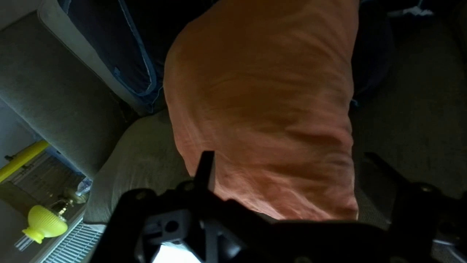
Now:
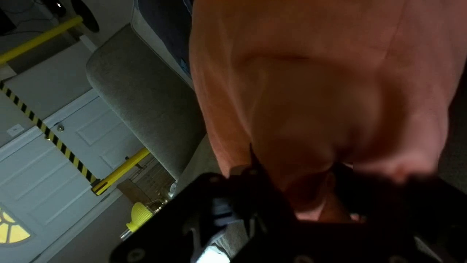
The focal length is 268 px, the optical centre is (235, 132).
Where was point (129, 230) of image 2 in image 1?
[25, 237]
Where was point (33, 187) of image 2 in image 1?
out of view
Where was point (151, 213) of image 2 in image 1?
[55, 215]
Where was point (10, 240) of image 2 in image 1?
out of view
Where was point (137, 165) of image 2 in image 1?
[23, 165]
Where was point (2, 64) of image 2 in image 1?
out of view
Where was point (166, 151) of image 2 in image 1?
[79, 149]
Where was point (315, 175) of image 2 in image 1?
moved
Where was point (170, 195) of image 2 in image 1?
[78, 194]
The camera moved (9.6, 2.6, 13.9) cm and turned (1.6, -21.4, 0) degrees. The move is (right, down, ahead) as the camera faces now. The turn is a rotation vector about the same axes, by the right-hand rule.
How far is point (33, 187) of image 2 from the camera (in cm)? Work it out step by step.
Match in image 1: out of view, so can't triangulate
Depth by eye ≈ 277.7 cm
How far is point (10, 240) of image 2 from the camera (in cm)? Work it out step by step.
Match in image 1: out of view, so can't triangulate
Depth by eye ≈ 263.0 cm
